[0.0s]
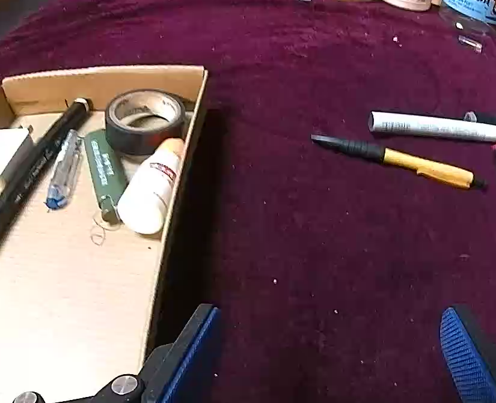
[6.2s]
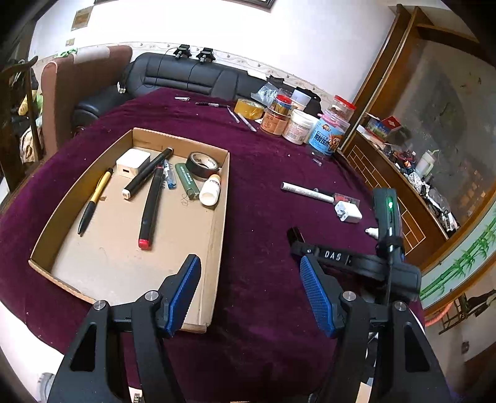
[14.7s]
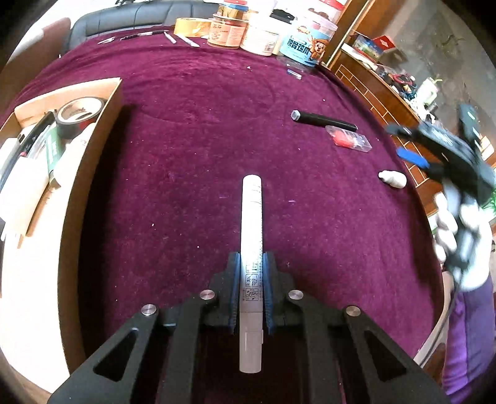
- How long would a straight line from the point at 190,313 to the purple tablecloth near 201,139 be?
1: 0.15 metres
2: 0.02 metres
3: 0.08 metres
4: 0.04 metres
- 1
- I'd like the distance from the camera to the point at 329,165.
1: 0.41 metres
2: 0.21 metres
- 2
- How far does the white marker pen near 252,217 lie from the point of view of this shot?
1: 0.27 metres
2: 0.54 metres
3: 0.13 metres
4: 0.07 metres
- 3
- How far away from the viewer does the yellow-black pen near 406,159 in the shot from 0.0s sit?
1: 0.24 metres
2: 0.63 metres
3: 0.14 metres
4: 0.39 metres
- 1
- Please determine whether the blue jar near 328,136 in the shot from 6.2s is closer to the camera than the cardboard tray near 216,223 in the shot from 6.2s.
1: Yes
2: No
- 2
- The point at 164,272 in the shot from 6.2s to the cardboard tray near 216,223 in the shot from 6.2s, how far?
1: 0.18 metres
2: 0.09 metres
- 2
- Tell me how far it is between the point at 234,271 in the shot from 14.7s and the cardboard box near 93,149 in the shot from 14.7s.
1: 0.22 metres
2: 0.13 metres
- 2
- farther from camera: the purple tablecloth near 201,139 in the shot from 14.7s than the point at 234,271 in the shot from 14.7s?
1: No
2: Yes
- 2
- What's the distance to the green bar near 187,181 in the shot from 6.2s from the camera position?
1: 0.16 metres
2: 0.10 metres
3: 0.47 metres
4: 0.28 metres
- 4
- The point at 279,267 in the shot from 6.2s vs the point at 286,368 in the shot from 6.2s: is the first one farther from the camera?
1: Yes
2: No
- 1
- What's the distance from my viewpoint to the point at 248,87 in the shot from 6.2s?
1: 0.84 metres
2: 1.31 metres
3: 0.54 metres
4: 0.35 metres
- 2
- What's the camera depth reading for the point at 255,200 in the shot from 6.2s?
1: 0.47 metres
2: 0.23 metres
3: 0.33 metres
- 3
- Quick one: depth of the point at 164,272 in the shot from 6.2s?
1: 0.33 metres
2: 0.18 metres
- 2
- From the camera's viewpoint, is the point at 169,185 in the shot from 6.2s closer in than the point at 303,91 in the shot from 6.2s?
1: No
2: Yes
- 2
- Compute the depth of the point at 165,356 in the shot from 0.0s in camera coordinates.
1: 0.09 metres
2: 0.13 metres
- 1
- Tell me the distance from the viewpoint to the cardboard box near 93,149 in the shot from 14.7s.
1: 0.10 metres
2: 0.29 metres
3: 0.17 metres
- 1
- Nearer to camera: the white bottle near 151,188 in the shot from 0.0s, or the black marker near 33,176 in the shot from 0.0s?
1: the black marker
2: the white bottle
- 2
